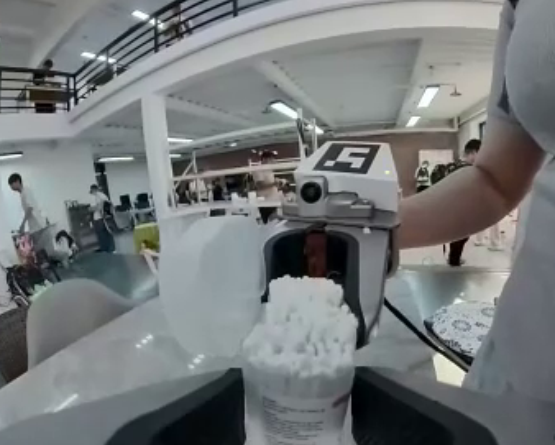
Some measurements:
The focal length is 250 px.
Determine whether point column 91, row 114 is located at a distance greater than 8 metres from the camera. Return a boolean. False
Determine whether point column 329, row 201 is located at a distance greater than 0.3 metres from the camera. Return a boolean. False
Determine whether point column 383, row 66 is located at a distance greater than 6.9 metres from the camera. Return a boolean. False
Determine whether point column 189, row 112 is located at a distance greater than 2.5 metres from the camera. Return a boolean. True
